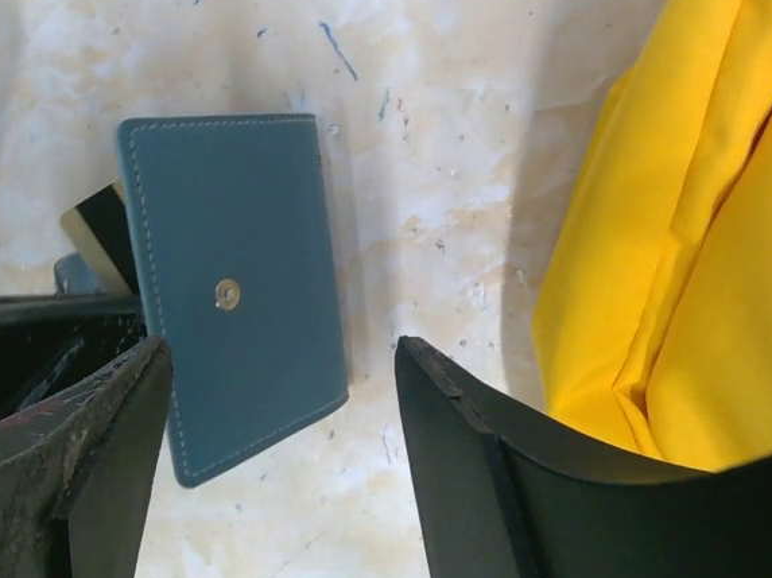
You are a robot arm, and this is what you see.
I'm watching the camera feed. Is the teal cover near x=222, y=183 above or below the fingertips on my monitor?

Above

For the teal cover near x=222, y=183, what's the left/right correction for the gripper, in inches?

Left by 0.7 inches

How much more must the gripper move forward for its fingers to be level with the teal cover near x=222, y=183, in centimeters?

About 4.6 centimeters

